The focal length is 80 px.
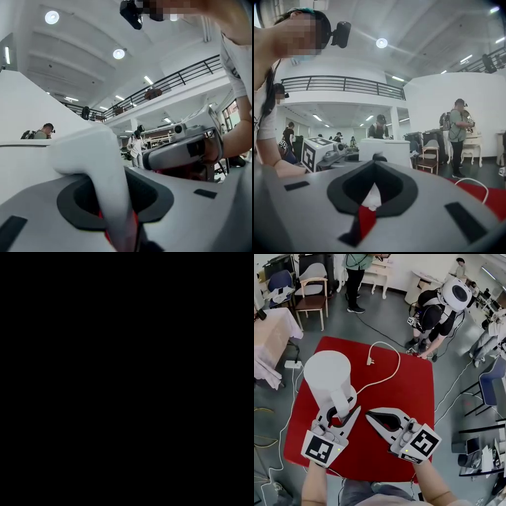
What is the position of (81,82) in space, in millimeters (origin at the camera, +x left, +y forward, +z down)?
(3084, 5054, -3171)

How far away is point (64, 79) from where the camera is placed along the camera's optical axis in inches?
171.20

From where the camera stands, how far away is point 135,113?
13.102 feet

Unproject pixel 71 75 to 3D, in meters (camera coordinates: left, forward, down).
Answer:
(3.419, 4.326, -3.378)

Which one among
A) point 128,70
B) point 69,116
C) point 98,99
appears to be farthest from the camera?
point 98,99

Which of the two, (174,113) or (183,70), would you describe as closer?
(183,70)

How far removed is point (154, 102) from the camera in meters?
3.453

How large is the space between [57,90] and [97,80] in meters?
3.254

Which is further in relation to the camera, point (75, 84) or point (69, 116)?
point (75, 84)

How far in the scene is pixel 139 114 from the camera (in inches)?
152.63

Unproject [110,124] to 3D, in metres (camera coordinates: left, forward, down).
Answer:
(0.966, 4.972, -0.072)

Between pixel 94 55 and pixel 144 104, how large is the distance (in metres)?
3.838

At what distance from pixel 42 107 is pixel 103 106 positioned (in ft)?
21.406

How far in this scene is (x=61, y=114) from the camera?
2174 mm

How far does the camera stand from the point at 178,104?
3260 mm

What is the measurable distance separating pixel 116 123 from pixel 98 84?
136.12 inches

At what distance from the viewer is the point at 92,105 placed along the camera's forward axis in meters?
7.642

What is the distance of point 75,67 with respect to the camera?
12.958 feet

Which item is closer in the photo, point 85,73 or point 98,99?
point 85,73

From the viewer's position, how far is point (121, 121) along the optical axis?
176.89 inches

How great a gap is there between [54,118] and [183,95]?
453.3 cm

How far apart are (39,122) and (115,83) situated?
17.985 feet

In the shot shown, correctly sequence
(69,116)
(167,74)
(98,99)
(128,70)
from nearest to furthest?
(69,116) → (167,74) → (128,70) → (98,99)
